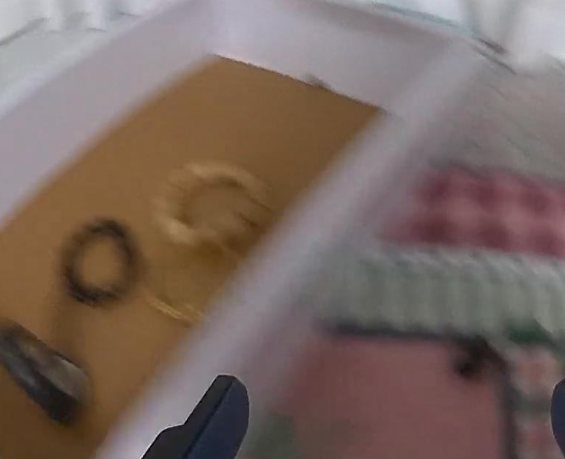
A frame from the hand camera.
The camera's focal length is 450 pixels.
Estimate how far the spot at x=90, y=292 lies from the box @ x=34, y=127 in the physical scene. A rough figure will do.
=> 16 cm.
If I'm looking through this camera, how far away is the box @ x=34, y=127? A rough figure will do.
=> 35 cm.
Would you say the spot at x=555, y=61 or the spot at x=90, y=292 is farther from the camera?
=> The spot at x=555, y=61.
Looking at this photo, what's the depth of the spot at x=366, y=310? A rough figure will do.
=> 28 cm.
